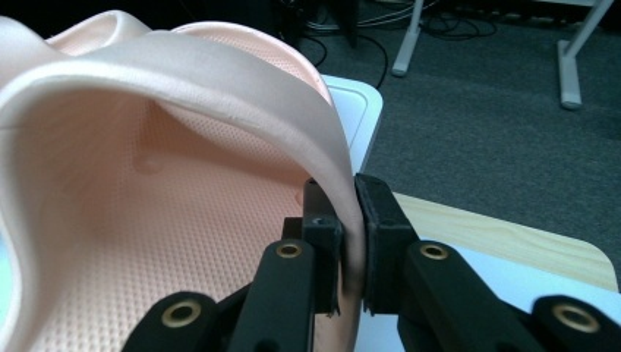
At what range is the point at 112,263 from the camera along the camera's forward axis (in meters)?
0.13

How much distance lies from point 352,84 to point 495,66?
1.69m

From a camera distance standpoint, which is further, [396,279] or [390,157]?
[390,157]

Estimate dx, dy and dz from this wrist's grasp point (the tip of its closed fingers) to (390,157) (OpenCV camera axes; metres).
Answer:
(0.309, -0.078, 1.153)

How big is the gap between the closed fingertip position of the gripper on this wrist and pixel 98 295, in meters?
0.10

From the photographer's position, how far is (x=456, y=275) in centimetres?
6.1

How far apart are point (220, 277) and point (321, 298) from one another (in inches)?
3.01

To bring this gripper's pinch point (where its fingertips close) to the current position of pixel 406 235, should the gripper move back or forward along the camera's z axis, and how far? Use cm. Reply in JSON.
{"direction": "back", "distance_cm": 3.8}

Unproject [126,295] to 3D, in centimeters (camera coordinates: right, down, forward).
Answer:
(-7.2, 4.7, 12.4)

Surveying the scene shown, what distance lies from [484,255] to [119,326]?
317 millimetres

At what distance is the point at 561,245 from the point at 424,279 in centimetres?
37.3

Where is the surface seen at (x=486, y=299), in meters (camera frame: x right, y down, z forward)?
(0.030, 0.021, 0.054)

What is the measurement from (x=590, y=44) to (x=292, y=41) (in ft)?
5.09

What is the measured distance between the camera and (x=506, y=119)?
1.35m

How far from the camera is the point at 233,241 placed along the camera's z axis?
0.16 meters

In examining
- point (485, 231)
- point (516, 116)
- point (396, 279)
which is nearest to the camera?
point (396, 279)

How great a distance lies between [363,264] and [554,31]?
2.25 metres

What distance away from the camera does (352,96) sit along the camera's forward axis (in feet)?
0.68

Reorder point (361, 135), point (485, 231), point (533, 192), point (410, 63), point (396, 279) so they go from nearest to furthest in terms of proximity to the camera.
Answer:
point (396, 279)
point (361, 135)
point (485, 231)
point (533, 192)
point (410, 63)

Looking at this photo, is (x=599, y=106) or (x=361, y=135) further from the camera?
(x=599, y=106)

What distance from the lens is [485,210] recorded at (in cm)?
110.4

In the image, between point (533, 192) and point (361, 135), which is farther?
point (533, 192)

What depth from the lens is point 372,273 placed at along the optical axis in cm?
7.8

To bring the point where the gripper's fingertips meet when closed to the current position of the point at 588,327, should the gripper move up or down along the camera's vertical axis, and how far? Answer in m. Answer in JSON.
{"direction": "down", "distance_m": 0.018}

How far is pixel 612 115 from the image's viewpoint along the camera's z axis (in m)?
1.33

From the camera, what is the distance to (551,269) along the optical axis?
0.32 meters

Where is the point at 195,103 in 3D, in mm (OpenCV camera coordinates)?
(-25, -16, 70)
